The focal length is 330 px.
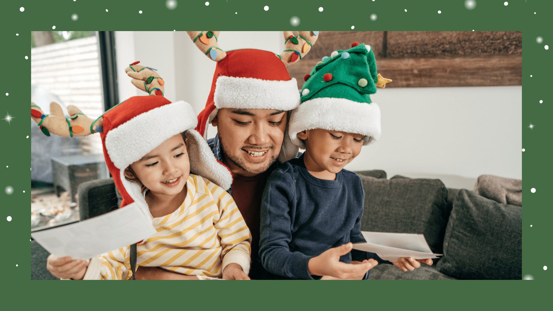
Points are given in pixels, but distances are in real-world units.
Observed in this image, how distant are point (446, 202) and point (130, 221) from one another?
1.42 m

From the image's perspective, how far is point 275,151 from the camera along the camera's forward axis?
754 mm

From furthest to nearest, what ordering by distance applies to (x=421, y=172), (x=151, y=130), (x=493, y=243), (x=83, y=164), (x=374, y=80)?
(x=83, y=164) → (x=421, y=172) → (x=493, y=243) → (x=374, y=80) → (x=151, y=130)

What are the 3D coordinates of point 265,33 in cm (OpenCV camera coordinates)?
(-3, -34, 91)

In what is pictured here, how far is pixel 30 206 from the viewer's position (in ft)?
2.13

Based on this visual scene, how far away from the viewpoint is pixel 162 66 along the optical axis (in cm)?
103

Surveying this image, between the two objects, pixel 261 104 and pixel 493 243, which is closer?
pixel 261 104

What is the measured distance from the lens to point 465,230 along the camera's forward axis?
1.37 metres

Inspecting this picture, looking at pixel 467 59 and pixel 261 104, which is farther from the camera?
pixel 467 59

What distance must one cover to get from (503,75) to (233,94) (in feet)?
3.83

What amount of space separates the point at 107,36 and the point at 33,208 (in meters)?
0.98

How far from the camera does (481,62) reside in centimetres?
138

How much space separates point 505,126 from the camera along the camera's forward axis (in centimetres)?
128

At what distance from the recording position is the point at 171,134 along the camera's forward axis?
0.63 meters

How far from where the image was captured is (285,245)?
68 centimetres

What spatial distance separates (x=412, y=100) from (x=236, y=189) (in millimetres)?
925

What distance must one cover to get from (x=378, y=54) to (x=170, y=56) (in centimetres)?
98

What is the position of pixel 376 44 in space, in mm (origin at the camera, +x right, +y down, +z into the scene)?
(470, -520, 1527)

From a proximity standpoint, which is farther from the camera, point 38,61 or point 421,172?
point 38,61

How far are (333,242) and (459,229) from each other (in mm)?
896

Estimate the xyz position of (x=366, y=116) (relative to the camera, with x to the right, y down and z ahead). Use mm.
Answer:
(193, -83, 699)

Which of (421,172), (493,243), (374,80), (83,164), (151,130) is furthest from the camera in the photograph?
(83,164)

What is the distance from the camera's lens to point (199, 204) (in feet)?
2.41
